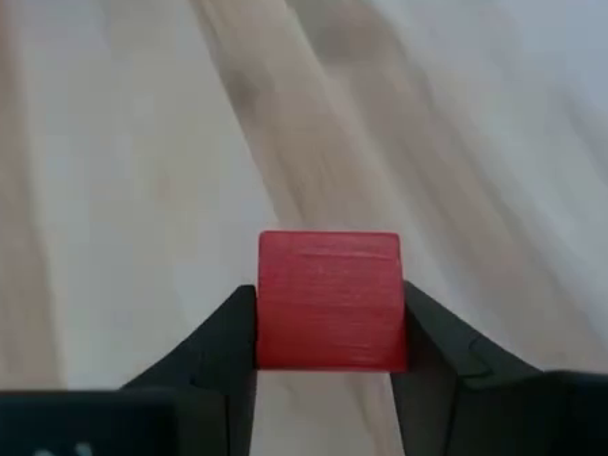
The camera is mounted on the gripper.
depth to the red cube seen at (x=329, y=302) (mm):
89
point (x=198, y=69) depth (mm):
184
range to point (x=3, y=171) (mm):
165
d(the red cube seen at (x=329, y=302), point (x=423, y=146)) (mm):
99
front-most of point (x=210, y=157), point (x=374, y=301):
point (x=374, y=301)
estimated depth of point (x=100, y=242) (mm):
153
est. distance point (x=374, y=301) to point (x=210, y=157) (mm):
100
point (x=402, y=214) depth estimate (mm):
157
